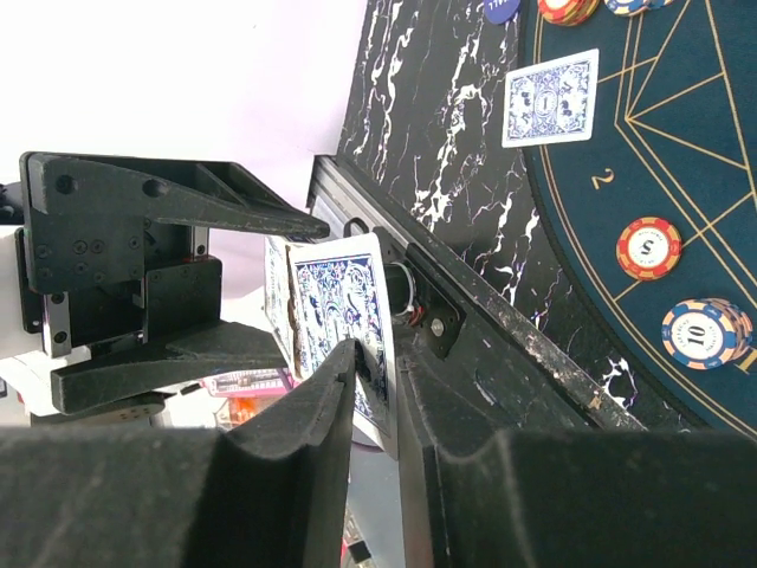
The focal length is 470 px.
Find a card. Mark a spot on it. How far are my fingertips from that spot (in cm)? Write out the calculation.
Where the fingertips would meet: at (374, 350), depth ≈ 14.9 cm
Card: at (550, 95), depth ≈ 36.8 cm
Ahead = object depth - fingertip depth = 36.8 - 14.9 = 21.9 cm
Right of the fingertips ≈ 13.8 cm
Down from the fingertips ≈ -17.4 cm
Straight-line distance = √(ahead² + right² + down²) = √(21.9² + 13.8² + (-17.4)²) = 31.2 cm
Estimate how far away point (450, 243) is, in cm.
50.3
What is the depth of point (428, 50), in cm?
50.0
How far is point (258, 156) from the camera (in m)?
0.715
